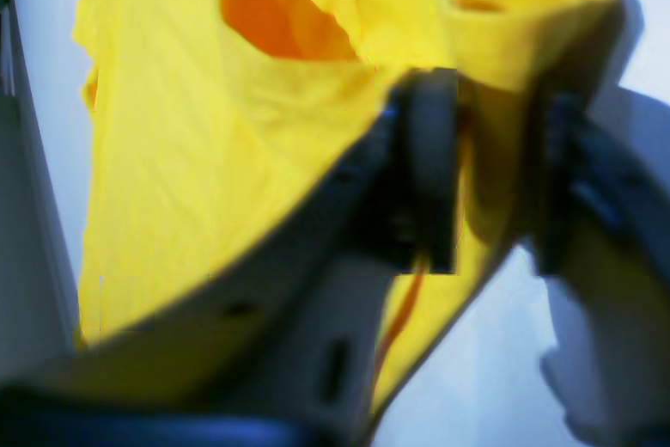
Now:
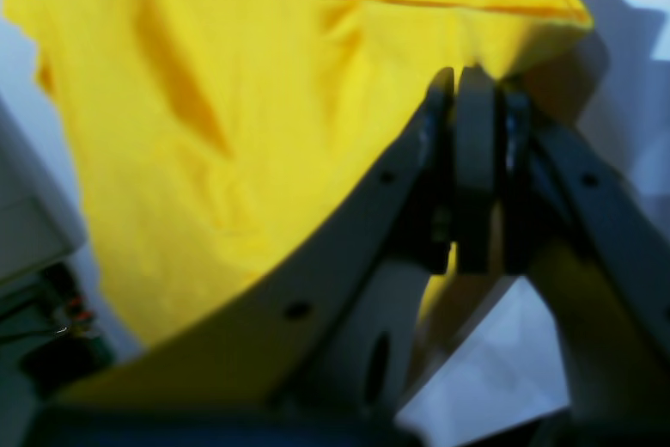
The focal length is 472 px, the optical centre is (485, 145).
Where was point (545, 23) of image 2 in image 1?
moved
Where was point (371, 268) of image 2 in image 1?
on the gripper
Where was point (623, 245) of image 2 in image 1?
on the gripper
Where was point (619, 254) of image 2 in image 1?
on the gripper
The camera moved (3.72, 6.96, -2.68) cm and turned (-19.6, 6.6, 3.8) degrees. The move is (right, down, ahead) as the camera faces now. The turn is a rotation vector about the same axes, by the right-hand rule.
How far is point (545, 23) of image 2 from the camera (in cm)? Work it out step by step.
Match in image 1: it moved, so can't triangulate
Depth ≈ 11.6 cm
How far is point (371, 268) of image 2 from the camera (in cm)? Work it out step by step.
Match in image 1: it moves with the camera, so can't triangulate
Depth ≈ 6.5 cm
